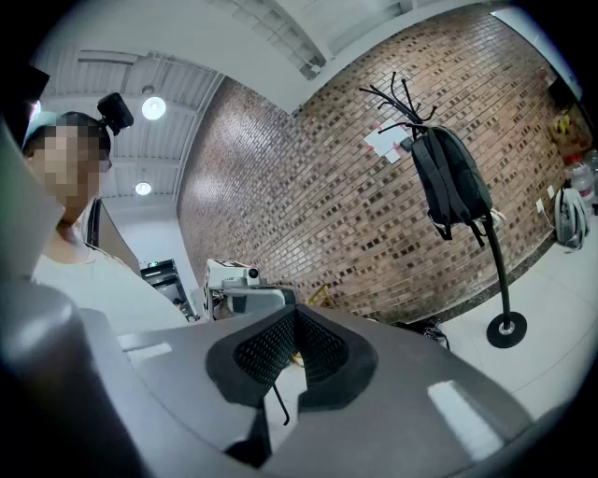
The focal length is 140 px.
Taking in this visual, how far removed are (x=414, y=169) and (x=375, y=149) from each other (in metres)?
0.348

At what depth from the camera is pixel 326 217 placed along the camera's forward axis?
1326mm

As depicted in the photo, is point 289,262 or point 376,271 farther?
point 289,262

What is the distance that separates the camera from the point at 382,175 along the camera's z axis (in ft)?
3.225

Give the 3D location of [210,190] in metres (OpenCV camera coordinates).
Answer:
(-1.833, -0.971, 2.601)

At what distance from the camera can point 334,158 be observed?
117.0cm

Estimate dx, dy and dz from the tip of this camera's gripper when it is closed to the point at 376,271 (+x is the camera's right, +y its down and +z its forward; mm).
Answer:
(690, 247, 1037)

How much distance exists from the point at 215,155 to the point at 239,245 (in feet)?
6.127

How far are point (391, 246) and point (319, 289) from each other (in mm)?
841

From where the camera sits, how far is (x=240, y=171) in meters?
1.939

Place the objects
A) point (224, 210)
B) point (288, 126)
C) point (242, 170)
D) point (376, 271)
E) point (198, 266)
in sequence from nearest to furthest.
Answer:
point (376, 271) → point (288, 126) → point (242, 170) → point (224, 210) → point (198, 266)

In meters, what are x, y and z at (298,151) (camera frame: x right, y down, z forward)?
(-0.002, -0.903, 1.358)

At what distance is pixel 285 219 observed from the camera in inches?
63.57

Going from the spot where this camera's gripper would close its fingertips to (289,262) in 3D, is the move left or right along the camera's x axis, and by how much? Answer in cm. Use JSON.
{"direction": "left", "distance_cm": 10.8}

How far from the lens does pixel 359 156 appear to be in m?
1.052

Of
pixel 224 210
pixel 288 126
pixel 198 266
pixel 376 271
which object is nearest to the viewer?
pixel 376 271

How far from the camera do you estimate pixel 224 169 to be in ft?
7.165

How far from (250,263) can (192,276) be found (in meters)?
4.140

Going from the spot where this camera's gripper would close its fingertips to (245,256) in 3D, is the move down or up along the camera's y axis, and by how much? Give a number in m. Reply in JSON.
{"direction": "down", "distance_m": 0.256}

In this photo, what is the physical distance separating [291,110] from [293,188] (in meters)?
0.900

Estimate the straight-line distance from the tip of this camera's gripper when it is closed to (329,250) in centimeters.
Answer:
130.6

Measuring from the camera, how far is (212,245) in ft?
9.620

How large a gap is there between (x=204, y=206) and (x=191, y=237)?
1.806 metres

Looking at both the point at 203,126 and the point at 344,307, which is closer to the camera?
the point at 344,307

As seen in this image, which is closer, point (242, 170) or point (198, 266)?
point (242, 170)

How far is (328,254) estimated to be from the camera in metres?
1.384

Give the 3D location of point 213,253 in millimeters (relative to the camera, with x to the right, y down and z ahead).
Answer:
(-1978, 374, 2993)
